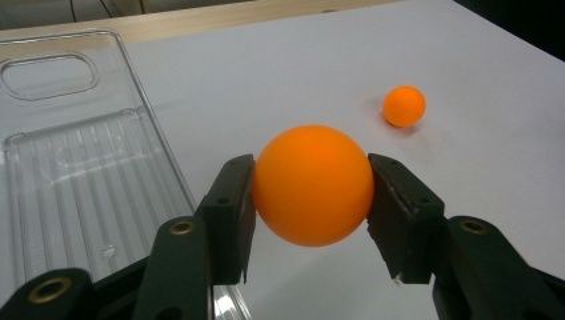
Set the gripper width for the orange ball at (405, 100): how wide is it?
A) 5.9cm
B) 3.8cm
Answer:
B) 3.8cm
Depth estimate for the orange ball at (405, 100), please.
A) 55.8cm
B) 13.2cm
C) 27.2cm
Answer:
C) 27.2cm
